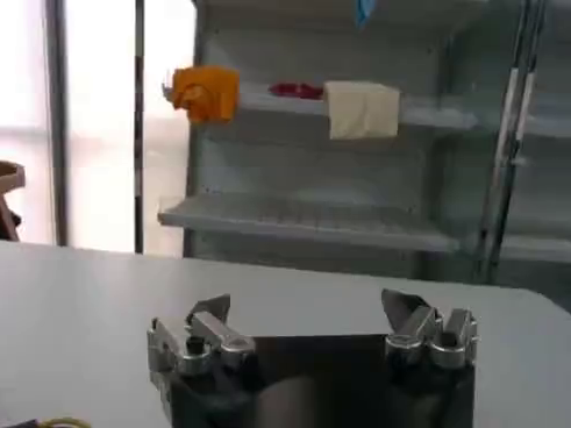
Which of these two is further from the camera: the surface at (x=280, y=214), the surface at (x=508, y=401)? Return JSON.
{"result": "surface at (x=280, y=214)"}

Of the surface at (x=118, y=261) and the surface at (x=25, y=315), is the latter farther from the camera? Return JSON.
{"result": false}

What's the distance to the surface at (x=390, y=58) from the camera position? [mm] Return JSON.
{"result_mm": 1413}

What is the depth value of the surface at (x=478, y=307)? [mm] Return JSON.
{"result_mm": 514}

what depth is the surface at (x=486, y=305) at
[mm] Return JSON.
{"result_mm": 526}

